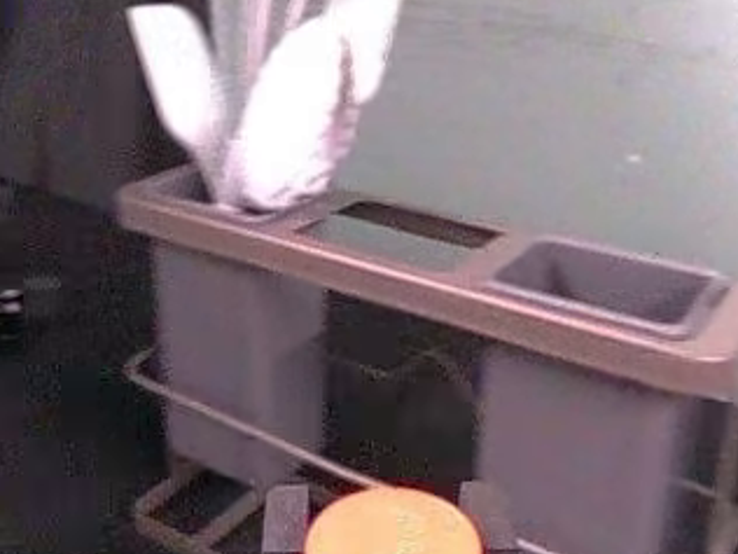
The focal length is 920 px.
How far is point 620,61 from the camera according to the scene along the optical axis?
81.1cm

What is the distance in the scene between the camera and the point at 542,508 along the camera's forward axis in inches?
12.18

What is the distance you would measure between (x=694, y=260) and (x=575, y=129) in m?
0.158

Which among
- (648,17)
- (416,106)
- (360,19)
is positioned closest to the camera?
(360,19)

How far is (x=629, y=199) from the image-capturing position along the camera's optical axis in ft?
2.801

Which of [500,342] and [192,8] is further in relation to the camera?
[192,8]

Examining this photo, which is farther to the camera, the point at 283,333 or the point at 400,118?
the point at 400,118

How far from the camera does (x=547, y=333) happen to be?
27.6 centimetres

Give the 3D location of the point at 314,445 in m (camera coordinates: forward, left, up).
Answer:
(0.407, 0.024, -0.072)

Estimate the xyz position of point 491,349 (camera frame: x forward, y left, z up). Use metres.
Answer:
(0.300, -0.039, -0.022)

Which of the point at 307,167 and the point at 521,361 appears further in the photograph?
the point at 307,167

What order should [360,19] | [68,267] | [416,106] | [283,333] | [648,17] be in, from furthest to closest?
1. [416,106]
2. [648,17]
3. [68,267]
4. [283,333]
5. [360,19]

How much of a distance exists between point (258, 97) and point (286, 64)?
0.68 inches

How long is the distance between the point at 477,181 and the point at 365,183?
0.139m

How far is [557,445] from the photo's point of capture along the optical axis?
0.298 meters

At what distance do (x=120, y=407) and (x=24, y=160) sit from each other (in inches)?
22.03

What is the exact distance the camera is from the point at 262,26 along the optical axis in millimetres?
351

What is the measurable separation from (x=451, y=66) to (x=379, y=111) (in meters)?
0.103

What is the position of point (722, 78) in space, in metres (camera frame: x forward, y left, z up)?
(0.769, -0.295, 0.167)

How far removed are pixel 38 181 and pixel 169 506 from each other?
650 mm

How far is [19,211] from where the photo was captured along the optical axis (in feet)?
2.575

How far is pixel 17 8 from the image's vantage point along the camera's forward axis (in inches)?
35.69

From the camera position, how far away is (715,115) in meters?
0.784
